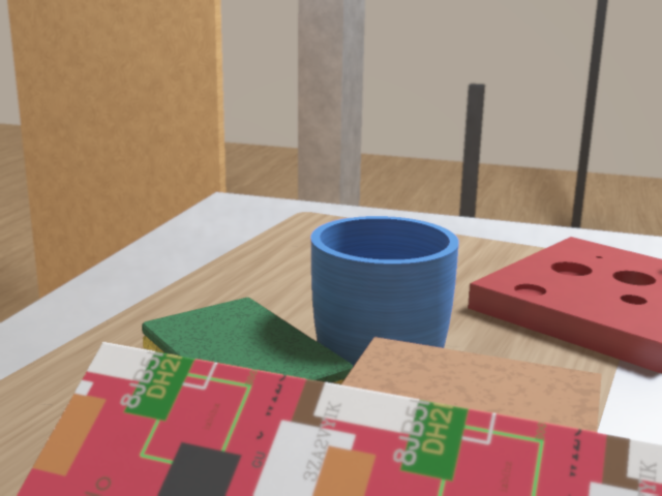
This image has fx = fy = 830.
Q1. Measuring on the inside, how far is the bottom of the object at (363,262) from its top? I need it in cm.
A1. 7.1

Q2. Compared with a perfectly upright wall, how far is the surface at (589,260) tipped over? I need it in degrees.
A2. 88

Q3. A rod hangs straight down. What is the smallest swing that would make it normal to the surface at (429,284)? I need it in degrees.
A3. 89

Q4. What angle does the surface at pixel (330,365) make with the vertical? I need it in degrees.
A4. 89

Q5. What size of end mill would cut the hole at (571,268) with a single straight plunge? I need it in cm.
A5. 2.6

